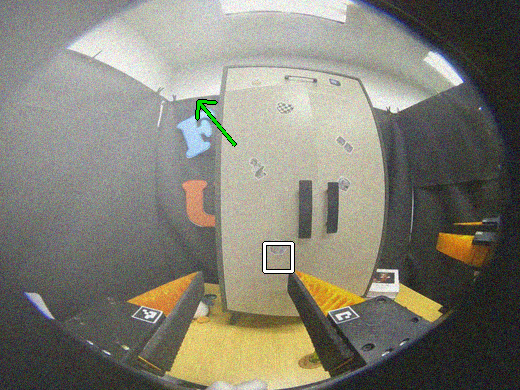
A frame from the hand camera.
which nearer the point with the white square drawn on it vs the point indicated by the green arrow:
The point with the white square drawn on it.
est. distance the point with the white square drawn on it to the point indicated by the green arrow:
1.152 m.
